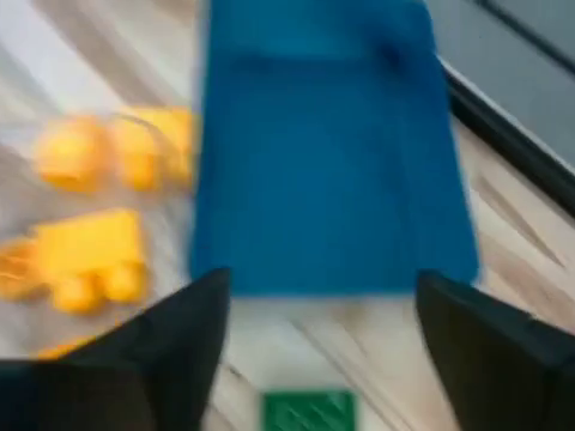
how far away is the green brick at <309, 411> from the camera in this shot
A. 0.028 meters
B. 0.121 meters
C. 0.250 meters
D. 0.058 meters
C
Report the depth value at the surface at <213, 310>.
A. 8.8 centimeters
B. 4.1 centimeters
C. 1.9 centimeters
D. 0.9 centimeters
A
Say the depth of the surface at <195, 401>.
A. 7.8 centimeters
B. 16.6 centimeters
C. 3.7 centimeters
A
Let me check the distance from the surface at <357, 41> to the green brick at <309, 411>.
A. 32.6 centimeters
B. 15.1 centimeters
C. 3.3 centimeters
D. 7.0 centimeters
A
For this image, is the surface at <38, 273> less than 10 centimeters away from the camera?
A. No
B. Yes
A
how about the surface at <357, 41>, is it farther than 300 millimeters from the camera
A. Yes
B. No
A
